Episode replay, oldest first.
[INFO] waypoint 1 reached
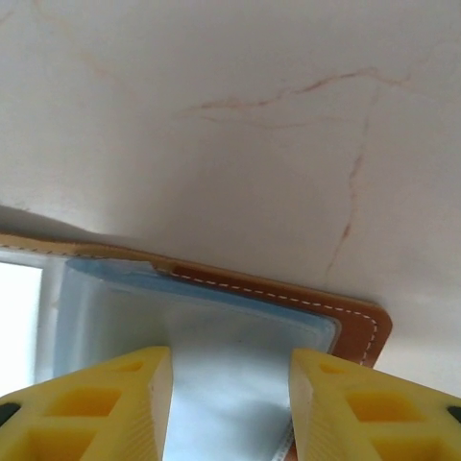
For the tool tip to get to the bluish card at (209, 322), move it 0.2 inches to the left, 0.5 inches up and 0.0 inches forward.
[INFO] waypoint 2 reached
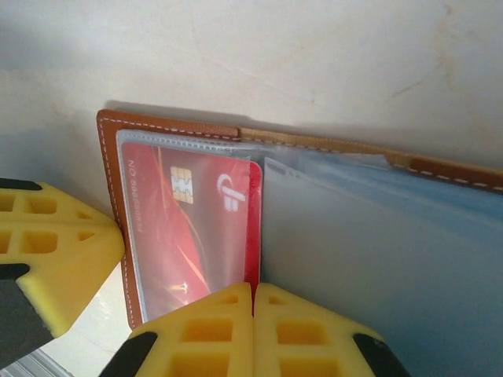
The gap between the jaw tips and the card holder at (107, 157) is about 2.8 inches.
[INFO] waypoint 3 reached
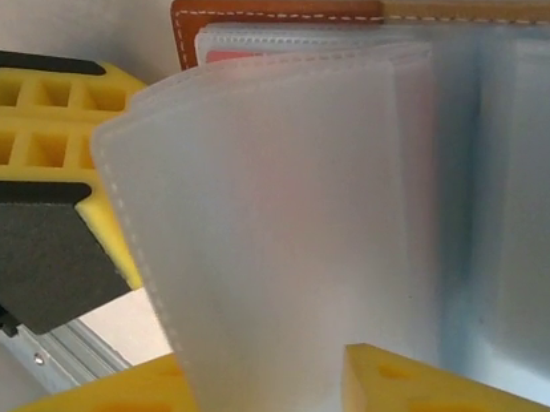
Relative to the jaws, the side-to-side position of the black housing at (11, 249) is 2.5 inches to the left.
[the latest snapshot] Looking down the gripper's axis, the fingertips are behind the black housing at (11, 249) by 1.2 inches.
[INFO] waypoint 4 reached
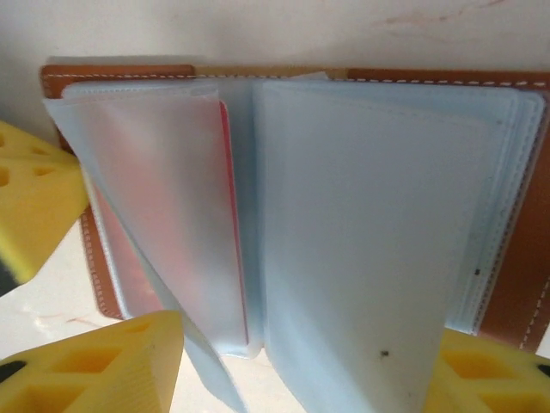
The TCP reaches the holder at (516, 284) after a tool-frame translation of 2.7 inches to the right, 0.3 inches up and 0.3 inches forward.
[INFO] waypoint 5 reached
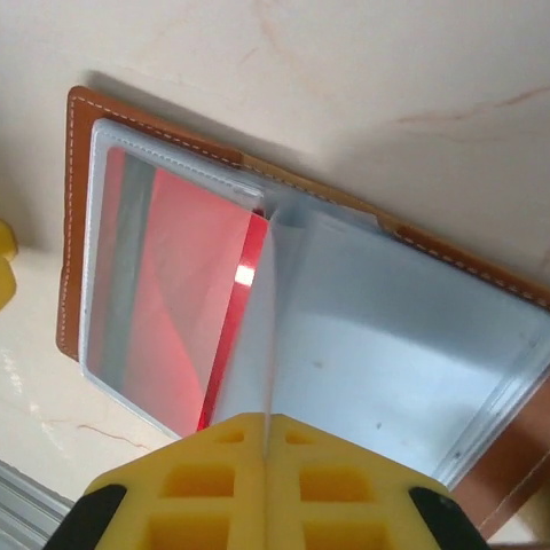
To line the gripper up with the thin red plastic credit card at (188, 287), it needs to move 0.9 inches to the left.
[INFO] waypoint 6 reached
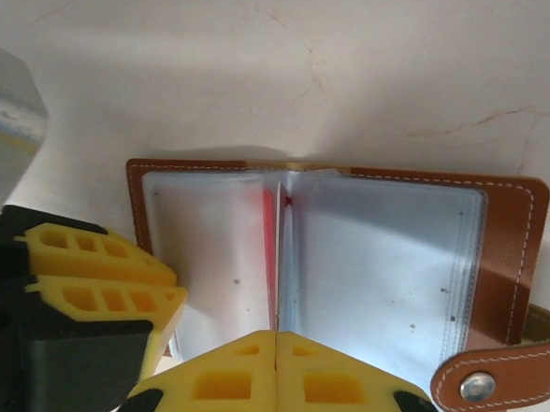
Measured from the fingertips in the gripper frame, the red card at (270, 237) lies 0.1 inches to the left, 0.0 inches up and 2.2 inches forward.
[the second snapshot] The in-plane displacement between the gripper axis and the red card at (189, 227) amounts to 0.9 inches to the left and 0.5 inches up.
